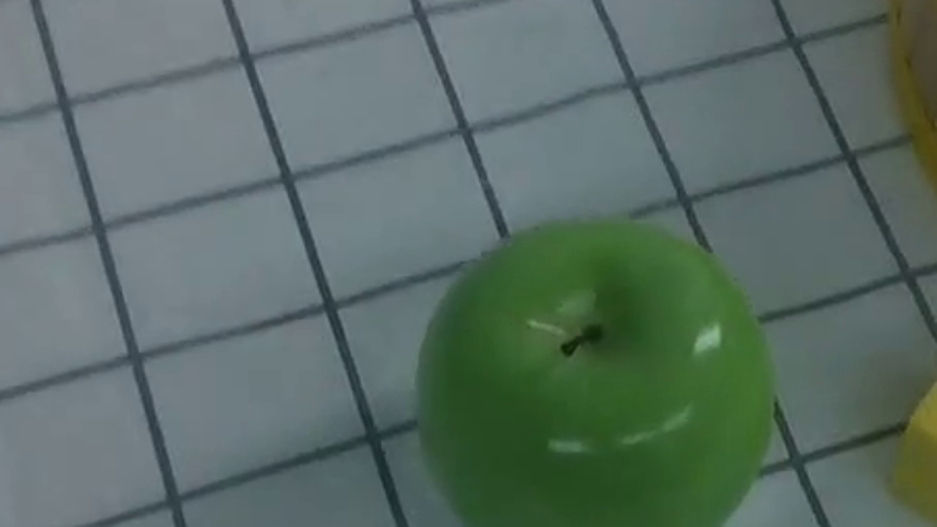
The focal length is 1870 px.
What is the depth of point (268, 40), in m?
0.518
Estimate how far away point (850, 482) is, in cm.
45.9
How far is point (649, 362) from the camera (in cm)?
39.2
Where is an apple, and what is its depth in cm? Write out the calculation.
Position in the image: (598, 382)
Endpoints: (417, 398), (774, 398)
Apparent size = 774 − 417 = 357 px
True size ≈ 7.7 cm
Distance from the camera = focal length × true size ÷ apparent size = 1870 × 7.7 ÷ 357 = 40.3 cm
